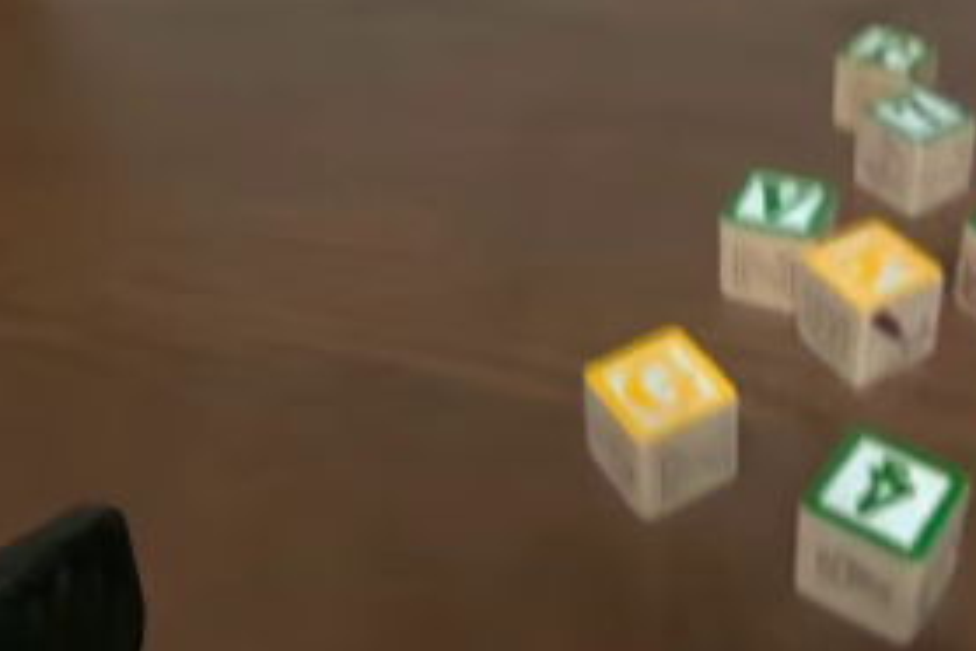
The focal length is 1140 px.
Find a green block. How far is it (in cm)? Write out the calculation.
Position in the image: (886, 495)
Edge pixels: (829, 464), (948, 523)
Apparent span = sqrt((948 - 829)**2 + (523 - 464)**2) = 133 px
True span ~ 2.9 cm
Depth = focal length * true span / apparent span = 1140 * 2.9 / 133 = 24.9 cm
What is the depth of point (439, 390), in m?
0.33
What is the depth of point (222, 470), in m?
0.31
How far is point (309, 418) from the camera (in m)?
0.33
